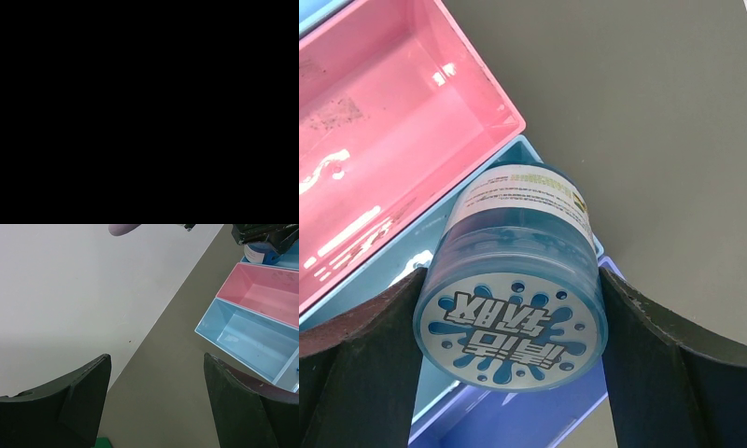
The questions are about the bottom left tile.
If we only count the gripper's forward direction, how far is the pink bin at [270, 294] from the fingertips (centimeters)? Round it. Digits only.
20
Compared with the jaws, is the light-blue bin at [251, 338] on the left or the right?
right
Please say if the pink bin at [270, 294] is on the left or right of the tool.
right
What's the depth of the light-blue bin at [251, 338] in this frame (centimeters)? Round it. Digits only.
35
